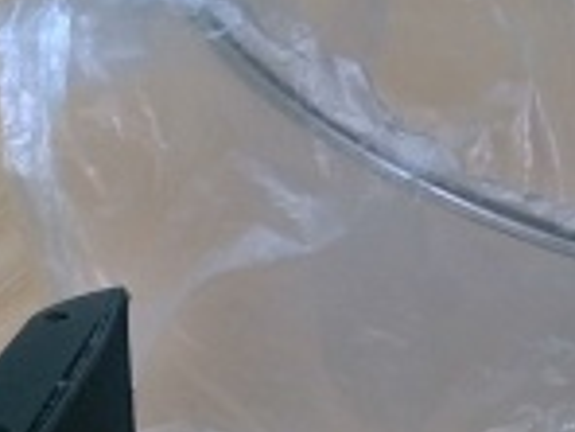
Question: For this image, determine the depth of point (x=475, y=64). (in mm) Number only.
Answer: 236

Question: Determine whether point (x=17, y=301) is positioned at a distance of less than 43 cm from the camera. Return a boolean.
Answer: True

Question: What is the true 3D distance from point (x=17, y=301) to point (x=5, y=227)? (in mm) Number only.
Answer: 34

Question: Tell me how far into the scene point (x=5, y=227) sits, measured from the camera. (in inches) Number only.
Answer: 11.6

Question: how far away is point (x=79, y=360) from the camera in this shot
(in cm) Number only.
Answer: 8.5

